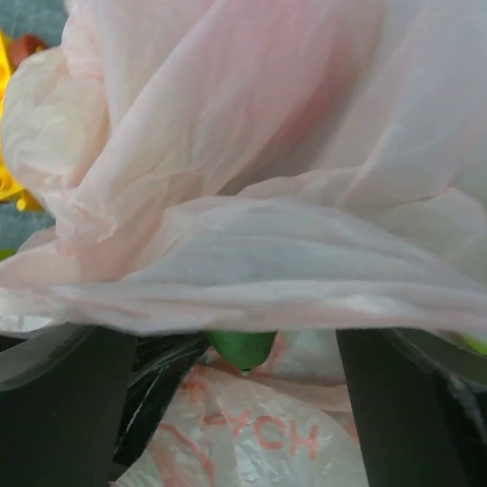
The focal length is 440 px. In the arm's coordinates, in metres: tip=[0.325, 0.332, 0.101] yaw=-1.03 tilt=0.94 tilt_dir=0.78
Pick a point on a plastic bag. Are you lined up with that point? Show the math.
Plastic bag: pixel (408, 159)
Where the gripper would land if lowered vertically: (236, 295)
Error right in the image ≈ 0.057 m
Error up in the image ≈ 0.053 m
Image right, in the arm's axes = (cos(yaw), sin(yaw)) = (cos(-1.03), sin(-1.03)) = (0.515, -0.857)
Image up, in the arm's axes = (-sin(yaw), cos(yaw)) = (0.857, 0.515)
Move = error right · image right + error up · image up = 0.057 · (0.515, -0.857) + 0.053 · (0.857, 0.515) = (0.075, -0.022) m
Target = tip + move = (0.325, 0.332) + (0.075, -0.022) = (0.400, 0.310) m
Distance to move = √(0.075² + (-0.022)²) = 0.078 m
Lined up (within 0.02 m)? 0.078 ≥ 0.02, so no
